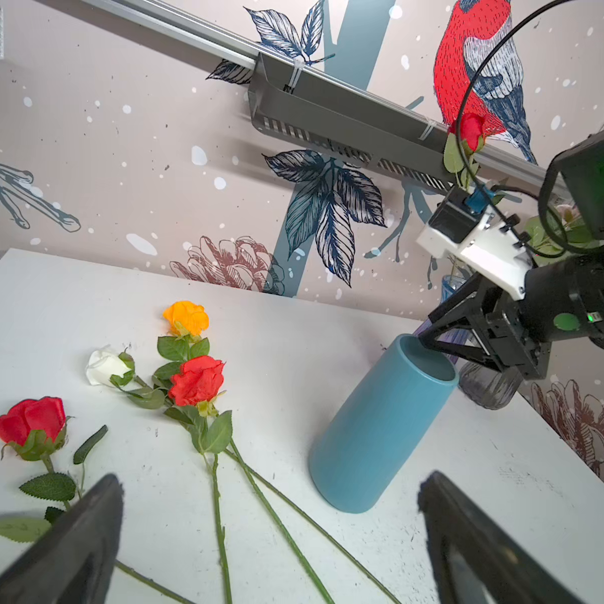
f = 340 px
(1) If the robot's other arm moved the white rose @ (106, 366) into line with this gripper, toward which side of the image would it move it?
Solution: right
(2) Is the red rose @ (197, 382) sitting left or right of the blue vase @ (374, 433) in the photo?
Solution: left
